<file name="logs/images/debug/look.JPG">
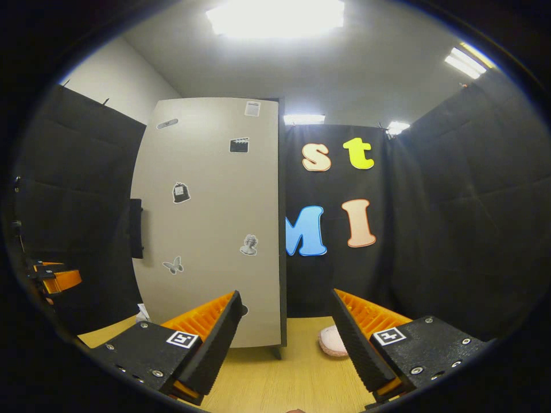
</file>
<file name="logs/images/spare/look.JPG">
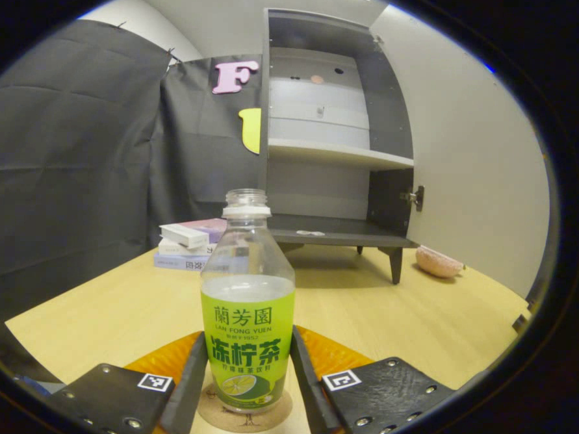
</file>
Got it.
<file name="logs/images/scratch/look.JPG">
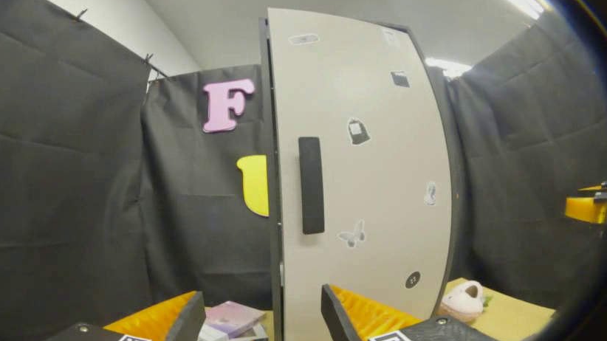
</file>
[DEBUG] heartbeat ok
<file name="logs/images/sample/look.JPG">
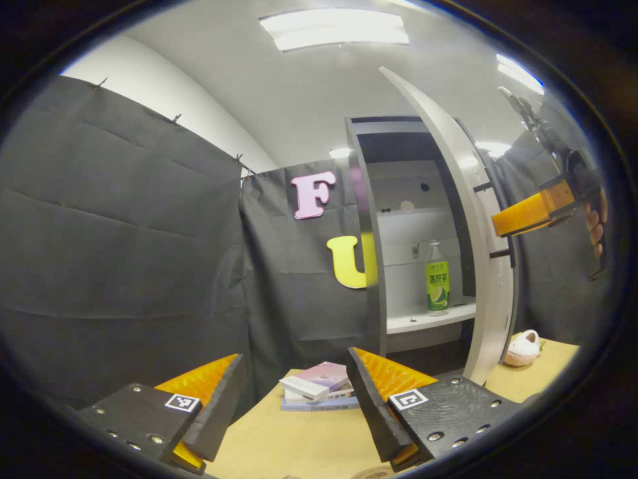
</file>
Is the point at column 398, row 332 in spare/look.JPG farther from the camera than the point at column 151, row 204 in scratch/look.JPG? No.
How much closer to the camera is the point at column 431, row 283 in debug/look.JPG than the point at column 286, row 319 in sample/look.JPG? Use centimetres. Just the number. 47.3
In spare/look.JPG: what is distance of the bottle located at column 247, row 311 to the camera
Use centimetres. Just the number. 9.7
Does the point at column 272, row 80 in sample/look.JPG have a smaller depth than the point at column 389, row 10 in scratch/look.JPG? Yes.
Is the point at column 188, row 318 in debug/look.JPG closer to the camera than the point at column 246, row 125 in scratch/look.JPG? Yes.
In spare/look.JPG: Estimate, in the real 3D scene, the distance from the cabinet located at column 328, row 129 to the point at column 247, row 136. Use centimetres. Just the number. 47.0
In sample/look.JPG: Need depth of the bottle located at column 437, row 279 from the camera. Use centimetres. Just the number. 45.2
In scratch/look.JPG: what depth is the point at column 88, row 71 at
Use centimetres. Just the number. 58.3
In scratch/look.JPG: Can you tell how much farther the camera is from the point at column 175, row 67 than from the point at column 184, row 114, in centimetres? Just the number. 91.5
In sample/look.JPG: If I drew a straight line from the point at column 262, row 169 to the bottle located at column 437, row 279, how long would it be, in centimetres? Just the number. 255.7
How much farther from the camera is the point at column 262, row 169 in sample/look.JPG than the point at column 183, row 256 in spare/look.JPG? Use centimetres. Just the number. 205.1
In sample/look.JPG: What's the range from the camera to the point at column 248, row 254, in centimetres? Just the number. 114.7
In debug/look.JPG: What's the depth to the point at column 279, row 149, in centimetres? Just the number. 42.3
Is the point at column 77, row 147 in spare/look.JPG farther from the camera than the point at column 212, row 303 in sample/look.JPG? No.
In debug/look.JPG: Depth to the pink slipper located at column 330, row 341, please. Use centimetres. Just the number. 40.2
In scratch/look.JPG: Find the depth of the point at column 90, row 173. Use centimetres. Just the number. 61.7
